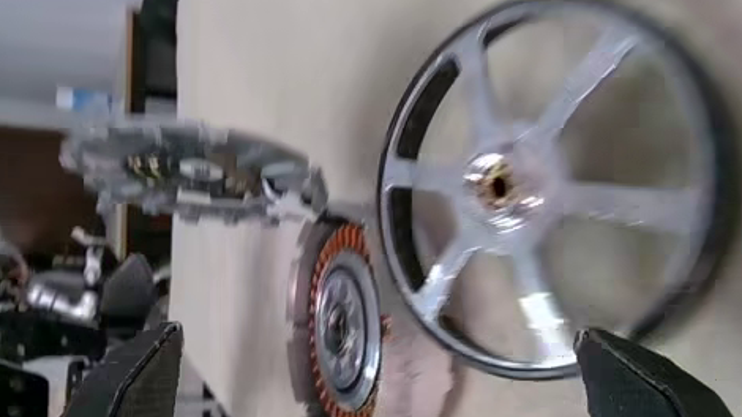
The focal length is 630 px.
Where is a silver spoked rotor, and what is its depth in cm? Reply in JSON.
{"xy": [517, 190], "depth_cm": 13.2}
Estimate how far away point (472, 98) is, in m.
0.144
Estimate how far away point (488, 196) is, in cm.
13.8
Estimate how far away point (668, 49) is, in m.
0.117
